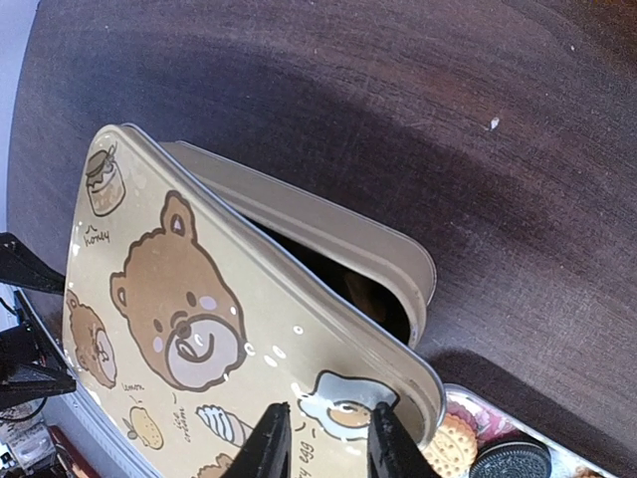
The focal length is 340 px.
### The lid at 179,319 closer than 0.22 meters to the lens? Answer yes or no.
yes

### Between the surface at 319,338 and the surface at 33,268, which is at greater depth?
the surface at 33,268

### How much distance separates the camera from the dark cookie at 510,463?
~0.126 meters

### From this vantage point, how far off is the tan cookie at 448,445?
~0.141 meters

